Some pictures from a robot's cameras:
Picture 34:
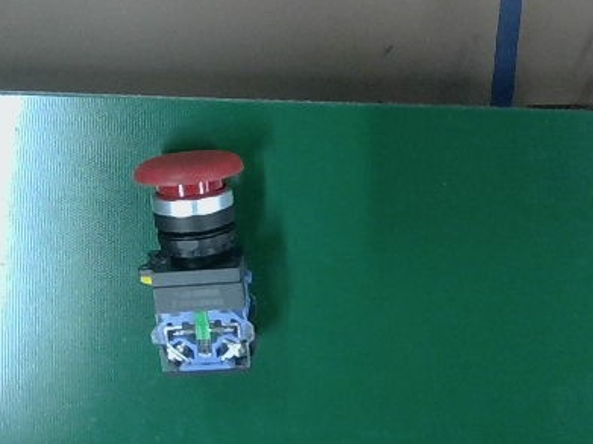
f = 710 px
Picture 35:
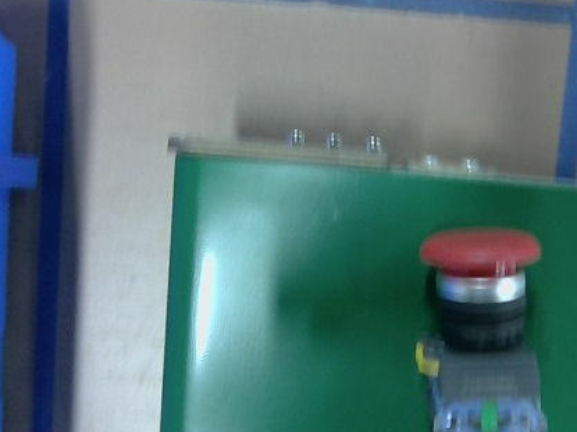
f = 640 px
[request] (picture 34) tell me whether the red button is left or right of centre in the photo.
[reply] left
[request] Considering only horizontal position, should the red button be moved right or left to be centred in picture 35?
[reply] left
